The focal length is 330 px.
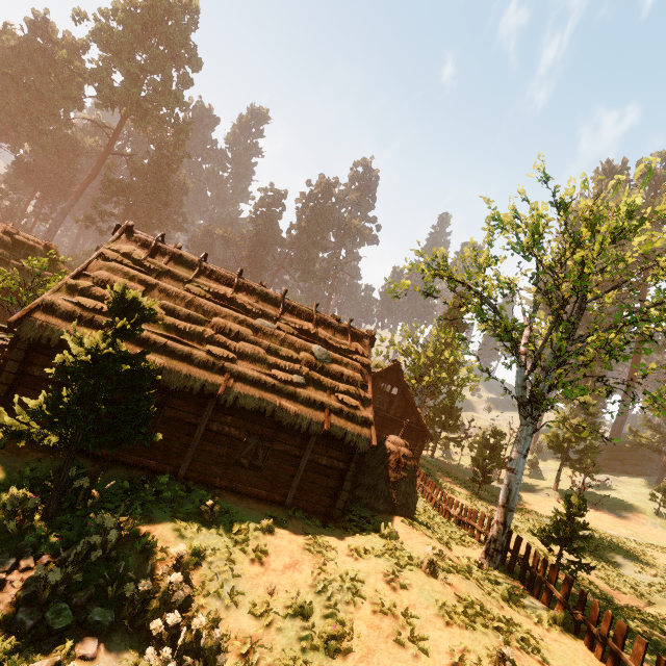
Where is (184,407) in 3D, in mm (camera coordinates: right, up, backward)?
(-5142, -2580, -11547)

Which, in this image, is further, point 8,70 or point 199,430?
point 8,70

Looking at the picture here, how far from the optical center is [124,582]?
7.85 meters

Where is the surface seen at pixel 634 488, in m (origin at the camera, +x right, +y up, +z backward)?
(40.34, -20.83, -44.59)

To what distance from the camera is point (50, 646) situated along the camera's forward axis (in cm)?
615

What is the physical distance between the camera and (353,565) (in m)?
9.66

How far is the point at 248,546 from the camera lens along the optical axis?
973 centimetres

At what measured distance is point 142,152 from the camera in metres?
70.4

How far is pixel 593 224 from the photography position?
1298 cm

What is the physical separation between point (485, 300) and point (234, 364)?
1068cm

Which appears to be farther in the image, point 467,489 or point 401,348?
point 401,348

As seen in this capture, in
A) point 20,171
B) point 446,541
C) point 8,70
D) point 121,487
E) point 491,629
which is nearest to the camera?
point 491,629

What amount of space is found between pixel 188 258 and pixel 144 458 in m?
8.29

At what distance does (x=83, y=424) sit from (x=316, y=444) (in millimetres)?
7557

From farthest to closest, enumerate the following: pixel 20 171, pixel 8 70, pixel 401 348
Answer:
pixel 20 171, pixel 8 70, pixel 401 348

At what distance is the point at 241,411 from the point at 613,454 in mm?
68430

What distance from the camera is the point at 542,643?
339 inches

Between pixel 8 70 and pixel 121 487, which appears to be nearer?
pixel 121 487

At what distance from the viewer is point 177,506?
1046cm

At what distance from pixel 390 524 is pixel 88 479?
9.65 m

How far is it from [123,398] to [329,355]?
7.93 meters

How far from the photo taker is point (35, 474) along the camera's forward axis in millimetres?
9289

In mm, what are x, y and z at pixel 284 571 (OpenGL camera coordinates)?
(-1337, -6600, -9203)
